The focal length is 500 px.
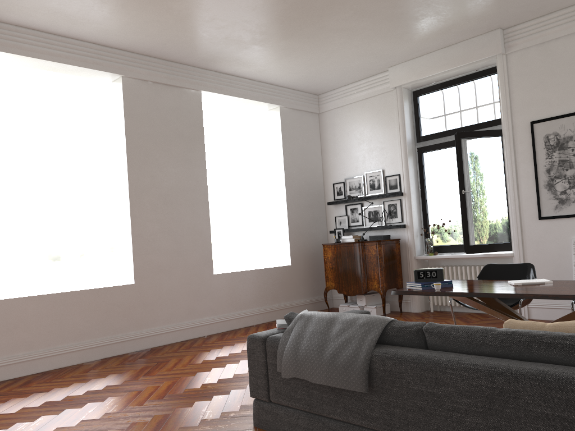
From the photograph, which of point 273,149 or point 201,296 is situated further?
point 273,149

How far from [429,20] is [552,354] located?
17.4 ft

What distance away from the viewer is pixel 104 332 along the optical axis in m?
6.25

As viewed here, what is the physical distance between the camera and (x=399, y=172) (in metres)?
8.17

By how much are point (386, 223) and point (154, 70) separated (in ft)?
14.2

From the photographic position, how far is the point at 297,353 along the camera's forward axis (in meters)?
3.15

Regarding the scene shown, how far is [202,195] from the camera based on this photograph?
743 centimetres

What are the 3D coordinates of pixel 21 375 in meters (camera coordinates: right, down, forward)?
(-2.96, 1.66, 5.54)

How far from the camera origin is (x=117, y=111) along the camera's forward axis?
22.2 feet

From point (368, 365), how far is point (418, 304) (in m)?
5.51

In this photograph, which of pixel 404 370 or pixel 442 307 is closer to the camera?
pixel 404 370

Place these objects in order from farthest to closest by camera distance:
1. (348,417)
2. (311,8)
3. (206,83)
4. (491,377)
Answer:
1. (206,83)
2. (311,8)
3. (348,417)
4. (491,377)

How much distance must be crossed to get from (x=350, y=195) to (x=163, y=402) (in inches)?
202

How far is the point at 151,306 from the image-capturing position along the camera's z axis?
22.1ft

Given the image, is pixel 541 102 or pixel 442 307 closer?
pixel 541 102

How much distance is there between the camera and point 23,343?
559 centimetres

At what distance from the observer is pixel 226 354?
5.93m

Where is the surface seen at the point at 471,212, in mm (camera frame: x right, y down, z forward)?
(2636, -191, 7115)

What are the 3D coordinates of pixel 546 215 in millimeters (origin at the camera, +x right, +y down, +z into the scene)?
(3419, -140, 6568)

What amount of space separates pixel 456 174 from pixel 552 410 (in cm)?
606

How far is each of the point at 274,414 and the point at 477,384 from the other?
1.51m

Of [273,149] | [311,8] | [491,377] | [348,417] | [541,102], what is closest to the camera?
[491,377]

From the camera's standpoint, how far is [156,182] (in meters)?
6.91
